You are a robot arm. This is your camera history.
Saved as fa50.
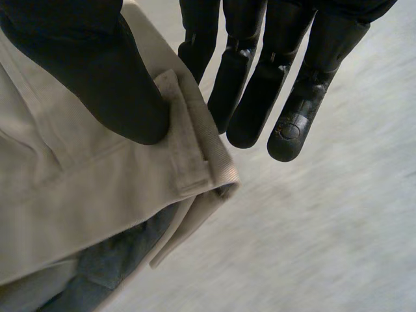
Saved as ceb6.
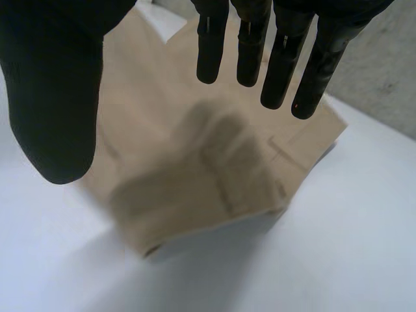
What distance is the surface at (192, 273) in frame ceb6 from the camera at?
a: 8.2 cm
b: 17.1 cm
b
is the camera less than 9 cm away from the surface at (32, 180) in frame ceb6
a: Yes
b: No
b
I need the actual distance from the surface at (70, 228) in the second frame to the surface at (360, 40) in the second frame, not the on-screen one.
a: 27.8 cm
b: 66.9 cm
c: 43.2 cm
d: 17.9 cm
b
